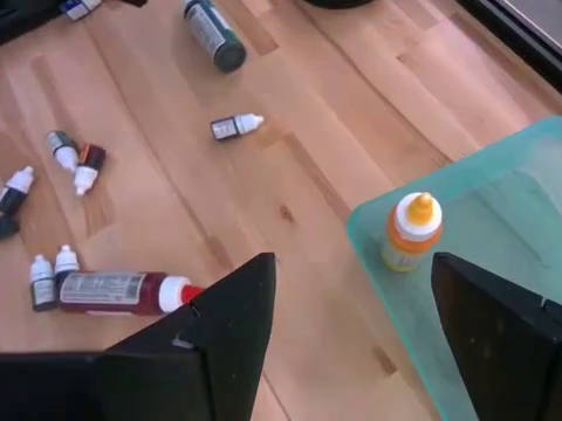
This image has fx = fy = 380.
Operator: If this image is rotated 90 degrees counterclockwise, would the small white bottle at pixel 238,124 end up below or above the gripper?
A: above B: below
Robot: B: below
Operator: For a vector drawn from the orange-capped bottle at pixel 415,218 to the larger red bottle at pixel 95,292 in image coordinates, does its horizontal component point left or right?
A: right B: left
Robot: B: left
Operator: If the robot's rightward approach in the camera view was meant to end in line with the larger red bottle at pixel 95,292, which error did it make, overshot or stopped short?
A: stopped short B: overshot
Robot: B: overshot
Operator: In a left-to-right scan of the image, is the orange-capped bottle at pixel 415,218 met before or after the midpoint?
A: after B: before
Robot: A: after
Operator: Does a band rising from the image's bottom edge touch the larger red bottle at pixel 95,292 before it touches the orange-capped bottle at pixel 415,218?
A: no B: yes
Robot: B: yes
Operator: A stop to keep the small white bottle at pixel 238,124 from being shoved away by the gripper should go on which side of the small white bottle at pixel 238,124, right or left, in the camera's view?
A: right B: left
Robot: B: left
